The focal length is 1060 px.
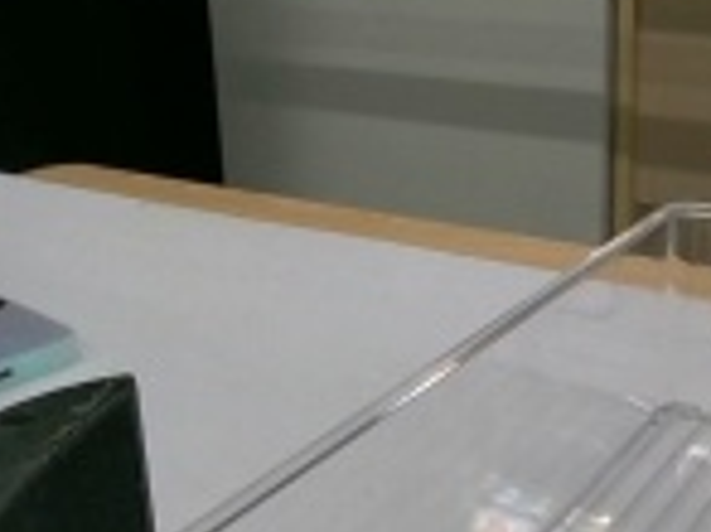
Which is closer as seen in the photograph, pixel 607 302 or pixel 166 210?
pixel 607 302

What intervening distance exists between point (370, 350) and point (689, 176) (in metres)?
1.207

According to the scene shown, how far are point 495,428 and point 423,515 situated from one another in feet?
0.106

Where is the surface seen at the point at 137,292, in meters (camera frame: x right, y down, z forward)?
(-0.094, 0.013, 0.493)

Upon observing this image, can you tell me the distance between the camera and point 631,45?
149.8 centimetres

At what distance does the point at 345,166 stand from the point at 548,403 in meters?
1.590

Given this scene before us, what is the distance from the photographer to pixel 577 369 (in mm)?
288

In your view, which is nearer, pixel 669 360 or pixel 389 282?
pixel 669 360

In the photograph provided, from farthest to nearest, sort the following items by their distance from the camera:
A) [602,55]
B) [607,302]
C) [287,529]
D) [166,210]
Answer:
[602,55]
[166,210]
[607,302]
[287,529]

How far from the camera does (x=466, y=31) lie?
162.8 centimetres

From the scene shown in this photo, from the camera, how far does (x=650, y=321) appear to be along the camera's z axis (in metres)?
0.319

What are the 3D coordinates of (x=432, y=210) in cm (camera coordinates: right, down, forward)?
(13.6, -9.1, 176.7)

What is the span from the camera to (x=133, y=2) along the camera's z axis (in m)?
1.656

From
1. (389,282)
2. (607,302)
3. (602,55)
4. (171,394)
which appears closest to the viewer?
(607,302)

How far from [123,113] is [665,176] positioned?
2.714 ft

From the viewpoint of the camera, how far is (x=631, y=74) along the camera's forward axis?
1.511 meters

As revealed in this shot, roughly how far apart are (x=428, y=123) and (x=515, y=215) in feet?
0.672

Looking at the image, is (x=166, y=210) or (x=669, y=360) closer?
(x=669, y=360)

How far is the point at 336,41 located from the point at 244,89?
0.231 metres

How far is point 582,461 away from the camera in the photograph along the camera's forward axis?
0.988ft

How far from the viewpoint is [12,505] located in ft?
0.251

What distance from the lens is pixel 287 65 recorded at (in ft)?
6.102

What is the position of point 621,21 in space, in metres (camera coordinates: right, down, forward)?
(0.382, -0.348, 1.484)
